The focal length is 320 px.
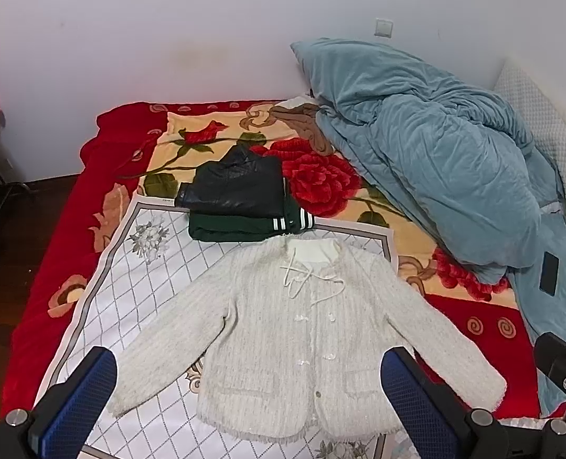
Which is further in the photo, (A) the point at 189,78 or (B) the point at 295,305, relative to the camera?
(A) the point at 189,78

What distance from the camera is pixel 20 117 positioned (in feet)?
4.354

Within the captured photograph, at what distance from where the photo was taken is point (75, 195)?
3.362 ft

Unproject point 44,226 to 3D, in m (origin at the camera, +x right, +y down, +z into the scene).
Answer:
(-1.442, -0.050, 1.557)

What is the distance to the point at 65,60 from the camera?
1155 millimetres

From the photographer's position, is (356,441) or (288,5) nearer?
(356,441)

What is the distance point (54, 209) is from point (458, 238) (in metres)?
2.111

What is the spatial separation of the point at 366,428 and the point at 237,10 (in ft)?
5.001

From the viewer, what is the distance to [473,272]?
0.908 metres

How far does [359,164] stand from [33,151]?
1.906 metres

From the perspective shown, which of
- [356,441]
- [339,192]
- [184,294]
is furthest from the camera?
[339,192]

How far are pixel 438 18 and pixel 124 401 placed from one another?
6.132 ft

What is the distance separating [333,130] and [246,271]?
670 mm

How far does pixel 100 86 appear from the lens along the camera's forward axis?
1.313 m

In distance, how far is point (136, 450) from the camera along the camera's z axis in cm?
54.2

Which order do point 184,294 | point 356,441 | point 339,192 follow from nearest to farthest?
1. point 356,441
2. point 184,294
3. point 339,192

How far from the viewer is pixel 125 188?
1.070m

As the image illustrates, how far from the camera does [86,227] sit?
940 millimetres

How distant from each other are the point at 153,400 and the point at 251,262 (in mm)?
448

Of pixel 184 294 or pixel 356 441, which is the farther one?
pixel 184 294

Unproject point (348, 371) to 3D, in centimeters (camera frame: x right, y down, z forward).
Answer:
(16.6, 33.8, 70.7)

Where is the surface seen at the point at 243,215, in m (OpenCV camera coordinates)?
(-0.112, -0.041, 0.910)

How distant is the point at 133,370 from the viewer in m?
0.663
